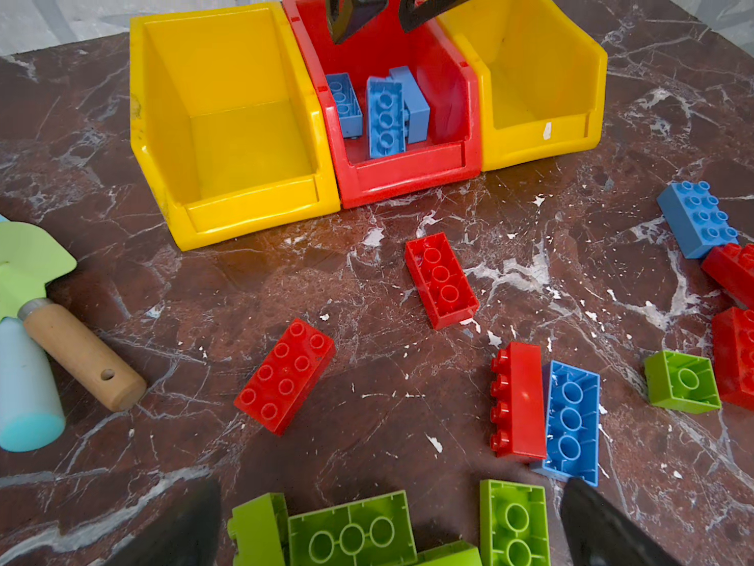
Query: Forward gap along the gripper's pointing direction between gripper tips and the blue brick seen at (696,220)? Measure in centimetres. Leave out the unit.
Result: 22.3
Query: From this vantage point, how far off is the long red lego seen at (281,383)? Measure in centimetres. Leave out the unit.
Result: 21.1
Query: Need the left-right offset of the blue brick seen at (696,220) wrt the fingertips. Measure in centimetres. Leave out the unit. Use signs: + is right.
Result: 26.1
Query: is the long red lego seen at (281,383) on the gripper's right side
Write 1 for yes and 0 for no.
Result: 0
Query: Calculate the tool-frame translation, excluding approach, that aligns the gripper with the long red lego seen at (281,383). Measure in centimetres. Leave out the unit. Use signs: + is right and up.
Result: [-6.5, -4.7]
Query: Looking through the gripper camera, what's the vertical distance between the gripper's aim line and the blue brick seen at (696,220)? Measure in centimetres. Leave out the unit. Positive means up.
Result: 1.8
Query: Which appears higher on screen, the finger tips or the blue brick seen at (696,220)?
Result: the blue brick seen at (696,220)
